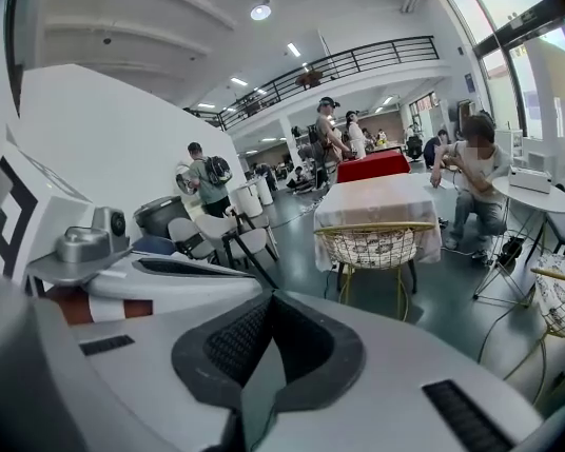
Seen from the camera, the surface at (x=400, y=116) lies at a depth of 4.389m.
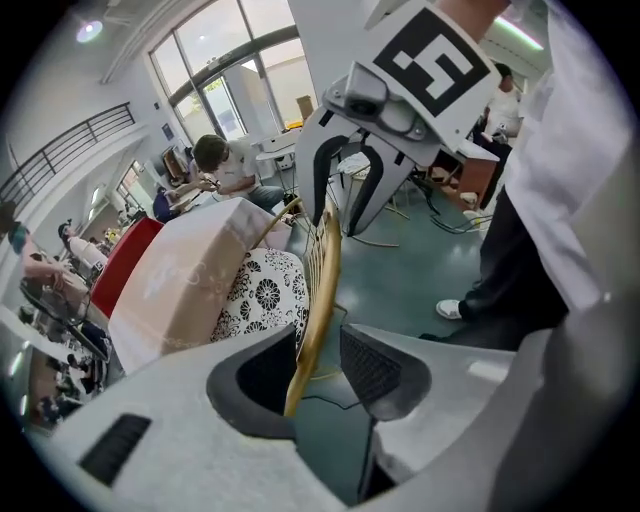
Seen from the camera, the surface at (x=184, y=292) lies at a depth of 0.261m.
